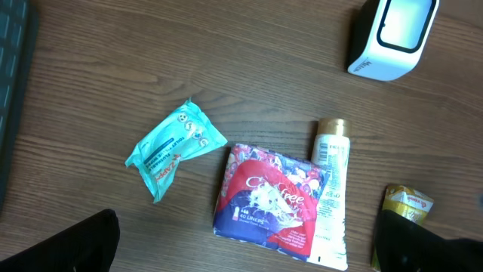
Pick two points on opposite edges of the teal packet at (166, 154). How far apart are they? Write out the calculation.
Real span ≈ 12.2 cm
Edges: (141, 177), (208, 119)
Span in the image = √((208 − 141)² + (177 − 119)²) = 89 px
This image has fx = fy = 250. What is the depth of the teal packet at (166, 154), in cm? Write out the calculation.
Depth = focal length × real span / span in the image = 250 × 12.2 / 89 = 34.3 cm
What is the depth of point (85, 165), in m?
0.332
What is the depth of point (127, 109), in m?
0.348
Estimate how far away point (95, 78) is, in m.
0.345
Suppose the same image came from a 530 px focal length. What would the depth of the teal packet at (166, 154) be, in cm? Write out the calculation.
Depth = focal length × real span / span in the image = 530 × 12.2 / 89 = 72.7 cm
